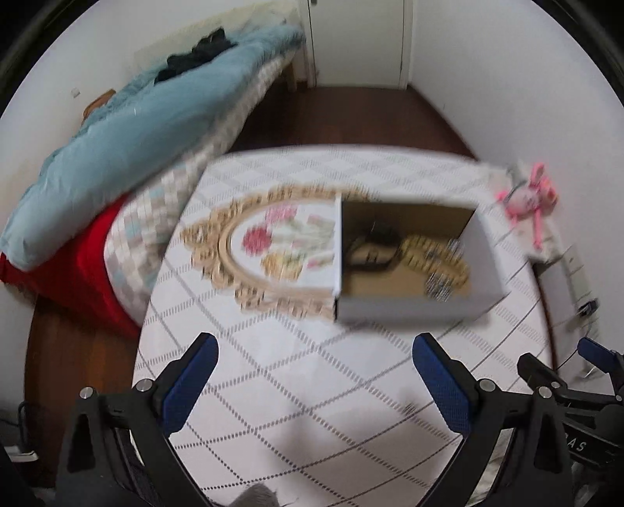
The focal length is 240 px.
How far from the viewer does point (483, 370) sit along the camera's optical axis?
0.683 feet

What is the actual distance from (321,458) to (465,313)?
216mm

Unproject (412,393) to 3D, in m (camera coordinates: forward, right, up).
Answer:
(0.210, 0.104, -0.135)

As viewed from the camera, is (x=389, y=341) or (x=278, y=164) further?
(x=278, y=164)

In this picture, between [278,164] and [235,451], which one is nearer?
[235,451]

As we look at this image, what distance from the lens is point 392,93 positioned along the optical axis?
1.643 meters

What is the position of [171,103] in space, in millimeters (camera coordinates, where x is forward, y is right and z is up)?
(369, -313, 355)

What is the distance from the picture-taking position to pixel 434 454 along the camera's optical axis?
169mm

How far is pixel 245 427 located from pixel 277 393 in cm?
5.5

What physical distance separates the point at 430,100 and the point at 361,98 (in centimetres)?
55.9

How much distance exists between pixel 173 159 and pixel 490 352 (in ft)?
2.162

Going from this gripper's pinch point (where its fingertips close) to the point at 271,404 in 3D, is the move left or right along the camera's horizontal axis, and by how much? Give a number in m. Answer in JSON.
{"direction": "left", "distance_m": 0.044}

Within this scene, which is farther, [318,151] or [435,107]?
[435,107]

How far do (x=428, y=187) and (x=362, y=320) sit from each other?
0.855 ft

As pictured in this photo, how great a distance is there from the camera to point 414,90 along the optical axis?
1.596m

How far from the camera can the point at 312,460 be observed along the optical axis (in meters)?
0.182

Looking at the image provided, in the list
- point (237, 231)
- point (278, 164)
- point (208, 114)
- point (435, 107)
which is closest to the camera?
point (237, 231)

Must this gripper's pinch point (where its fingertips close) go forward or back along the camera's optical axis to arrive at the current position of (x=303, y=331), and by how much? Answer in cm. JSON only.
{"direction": "forward", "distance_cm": 12.6}

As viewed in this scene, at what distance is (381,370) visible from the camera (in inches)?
8.93

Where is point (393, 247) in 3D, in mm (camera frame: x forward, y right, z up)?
(299, 104, 22)

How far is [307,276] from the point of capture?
29.0cm

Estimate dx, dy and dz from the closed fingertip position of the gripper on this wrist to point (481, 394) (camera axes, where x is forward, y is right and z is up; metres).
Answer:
(-0.073, 0.057, -0.010)

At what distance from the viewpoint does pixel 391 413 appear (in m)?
0.202

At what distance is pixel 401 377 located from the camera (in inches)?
8.67

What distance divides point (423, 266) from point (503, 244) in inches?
6.58

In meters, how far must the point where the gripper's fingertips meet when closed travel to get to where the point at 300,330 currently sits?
0.132

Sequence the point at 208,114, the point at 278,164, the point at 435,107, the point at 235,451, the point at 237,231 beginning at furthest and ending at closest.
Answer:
1. the point at 435,107
2. the point at 208,114
3. the point at 278,164
4. the point at 237,231
5. the point at 235,451
